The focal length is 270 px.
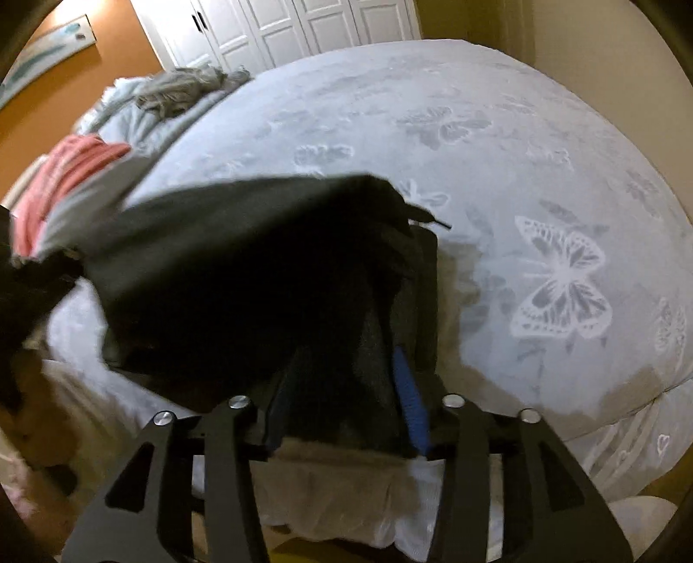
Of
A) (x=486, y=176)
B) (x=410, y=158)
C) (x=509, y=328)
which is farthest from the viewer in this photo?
(x=410, y=158)

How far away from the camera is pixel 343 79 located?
54.7 cm

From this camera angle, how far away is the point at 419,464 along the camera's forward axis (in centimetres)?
12.0

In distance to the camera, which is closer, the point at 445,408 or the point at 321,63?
the point at 445,408

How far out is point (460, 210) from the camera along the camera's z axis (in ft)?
0.66

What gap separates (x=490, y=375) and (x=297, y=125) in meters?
0.46

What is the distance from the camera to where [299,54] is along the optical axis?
60.91 inches

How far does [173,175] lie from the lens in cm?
48.4

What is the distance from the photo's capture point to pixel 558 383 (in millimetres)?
114

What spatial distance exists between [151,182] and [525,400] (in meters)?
0.83

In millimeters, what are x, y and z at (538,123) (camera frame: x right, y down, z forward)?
(276, -226, 250)

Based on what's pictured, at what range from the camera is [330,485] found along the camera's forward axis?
127mm

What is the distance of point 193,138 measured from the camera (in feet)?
2.13

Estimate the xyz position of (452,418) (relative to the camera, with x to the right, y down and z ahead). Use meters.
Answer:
(0.033, 0.042, 0.069)

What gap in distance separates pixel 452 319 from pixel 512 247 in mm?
78

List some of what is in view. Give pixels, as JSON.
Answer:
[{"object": "drawstring", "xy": [429, 219]}]

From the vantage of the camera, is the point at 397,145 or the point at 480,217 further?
the point at 397,145

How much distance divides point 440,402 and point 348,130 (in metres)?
0.36
